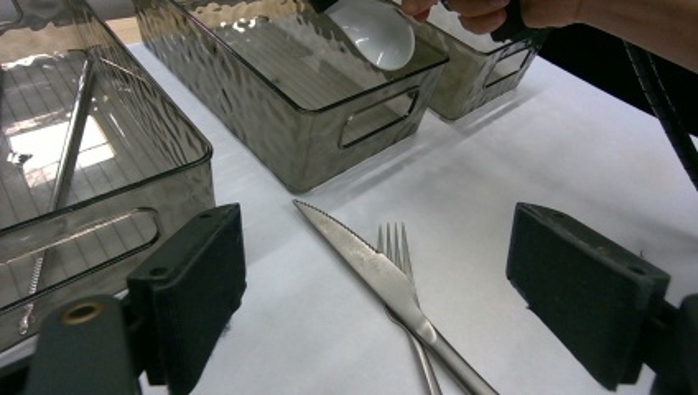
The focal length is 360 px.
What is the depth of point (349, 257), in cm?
23.0
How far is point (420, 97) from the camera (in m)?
0.29
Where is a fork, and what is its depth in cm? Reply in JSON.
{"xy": [395, 250], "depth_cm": 24.9}
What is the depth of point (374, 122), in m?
0.34
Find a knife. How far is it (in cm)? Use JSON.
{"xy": [371, 265], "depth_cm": 23.0}
